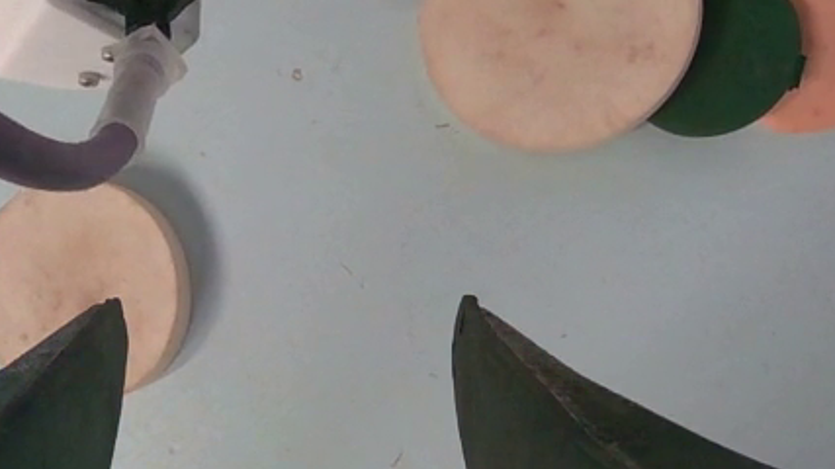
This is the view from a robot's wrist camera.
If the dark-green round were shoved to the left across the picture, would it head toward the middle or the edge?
The middle

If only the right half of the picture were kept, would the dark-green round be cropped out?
No

